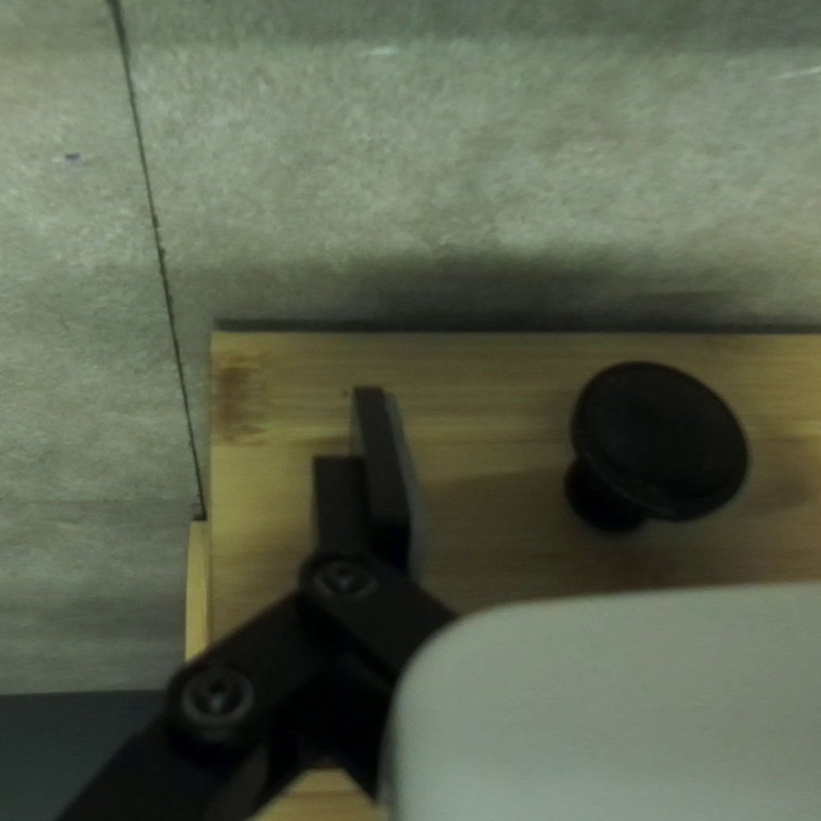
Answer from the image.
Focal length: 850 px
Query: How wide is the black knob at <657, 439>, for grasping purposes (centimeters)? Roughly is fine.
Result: 3 cm.
